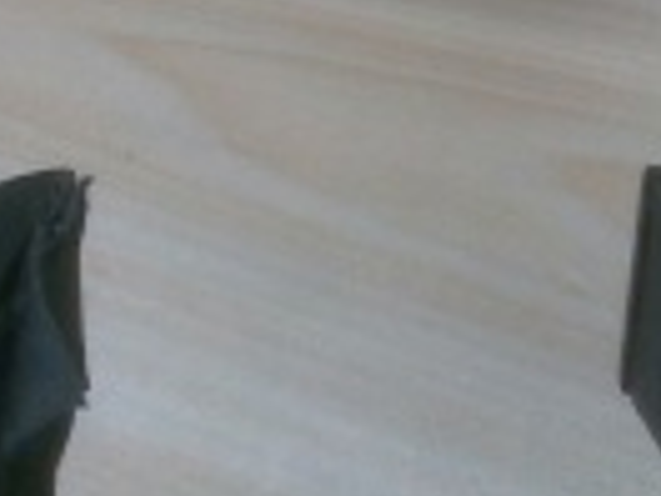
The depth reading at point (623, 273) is 165 millimetres.
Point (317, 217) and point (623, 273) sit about 47 millimetres from each other.
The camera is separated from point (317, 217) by 175 millimetres.
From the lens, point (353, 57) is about 191 millimetres away.
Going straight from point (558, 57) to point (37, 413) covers 130 millimetres.
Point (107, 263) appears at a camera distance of 175 millimetres.
